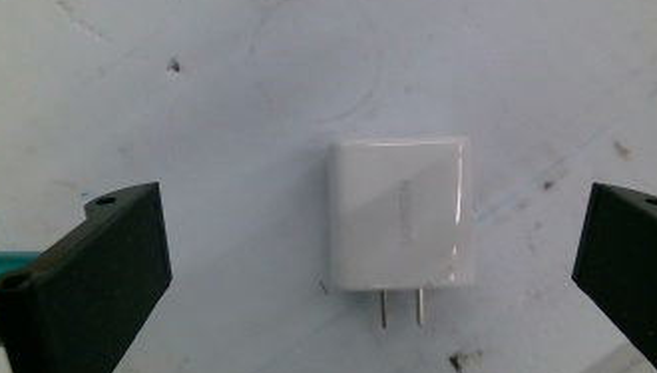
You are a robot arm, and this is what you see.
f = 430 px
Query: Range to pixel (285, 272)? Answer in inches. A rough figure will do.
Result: Pixel (285, 272) sits about 6 inches away.
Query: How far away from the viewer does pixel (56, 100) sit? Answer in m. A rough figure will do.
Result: Depth: 0.16 metres.
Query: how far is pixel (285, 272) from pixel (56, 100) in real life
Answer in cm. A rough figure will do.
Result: About 11 centimetres apart.
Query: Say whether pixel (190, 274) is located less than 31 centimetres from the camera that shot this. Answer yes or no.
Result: yes
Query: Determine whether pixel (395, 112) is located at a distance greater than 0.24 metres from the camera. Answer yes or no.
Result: no
